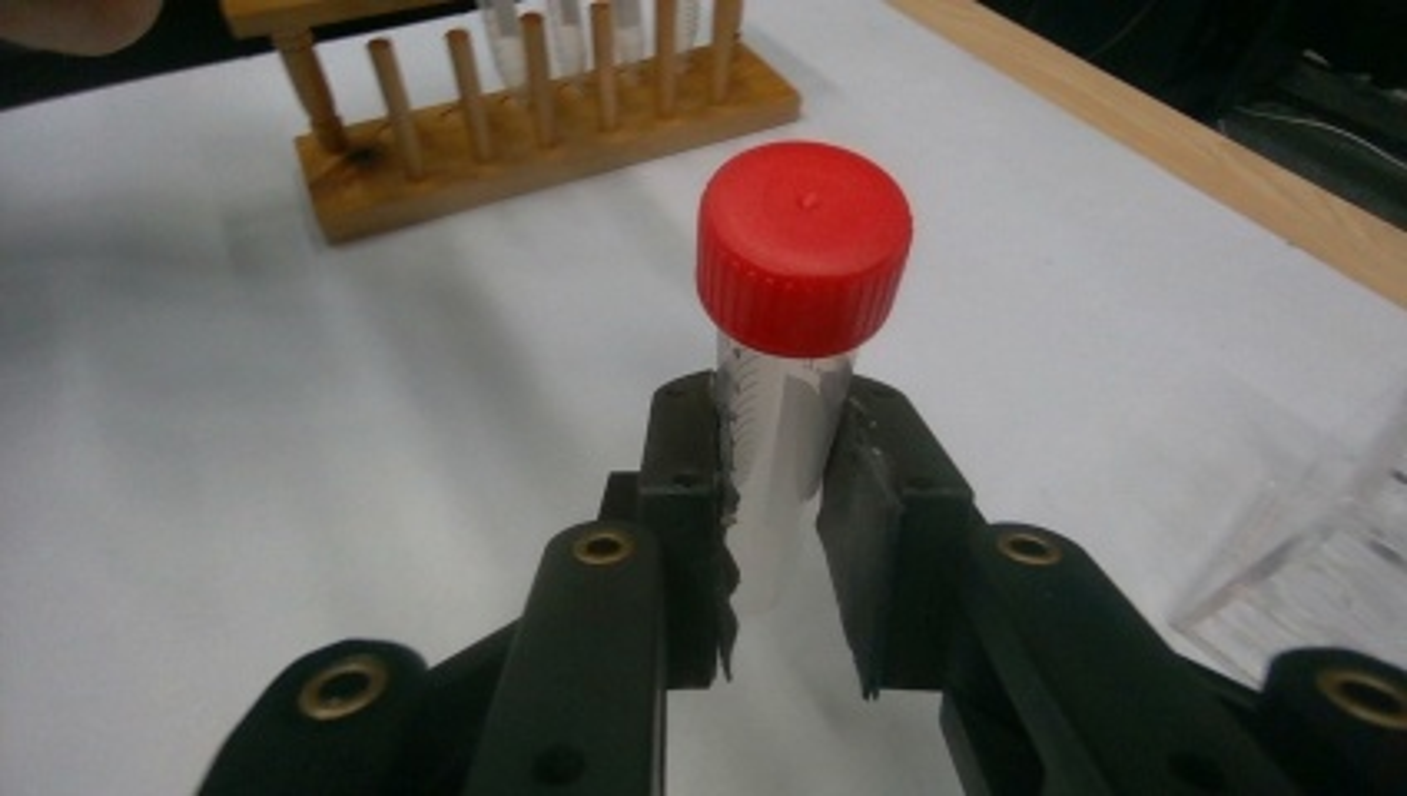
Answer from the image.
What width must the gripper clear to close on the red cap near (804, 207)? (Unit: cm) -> I'd say 1.6 centimeters.
